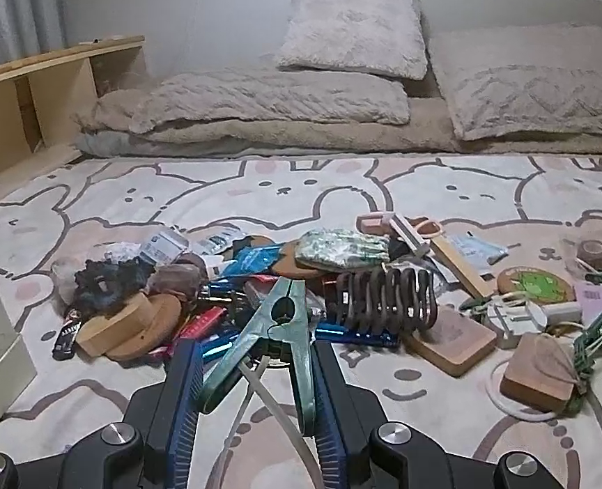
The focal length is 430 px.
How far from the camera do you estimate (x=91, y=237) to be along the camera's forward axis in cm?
64.6

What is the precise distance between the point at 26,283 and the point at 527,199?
786 mm

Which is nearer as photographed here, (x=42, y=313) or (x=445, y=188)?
(x=42, y=313)

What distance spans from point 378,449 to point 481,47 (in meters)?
1.143

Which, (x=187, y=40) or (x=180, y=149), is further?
(x=187, y=40)

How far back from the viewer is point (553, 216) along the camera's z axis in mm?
585

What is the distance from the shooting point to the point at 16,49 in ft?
3.423

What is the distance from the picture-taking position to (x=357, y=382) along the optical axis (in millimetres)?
352

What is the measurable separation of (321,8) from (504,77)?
51.2 centimetres

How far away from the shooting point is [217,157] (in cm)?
97.3

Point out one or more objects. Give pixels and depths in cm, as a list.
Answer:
- green clip (275, 329): 11.8 cm

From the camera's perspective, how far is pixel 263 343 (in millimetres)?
115

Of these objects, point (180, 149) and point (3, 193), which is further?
point (180, 149)

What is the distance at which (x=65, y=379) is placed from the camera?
0.362 metres

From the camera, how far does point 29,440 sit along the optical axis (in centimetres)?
28.5

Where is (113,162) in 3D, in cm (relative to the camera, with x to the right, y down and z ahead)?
(-44.1, -19.6, 93.8)

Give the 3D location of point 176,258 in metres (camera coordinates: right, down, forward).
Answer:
(-0.152, 0.017, 0.513)

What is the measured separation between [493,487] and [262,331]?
7.3cm
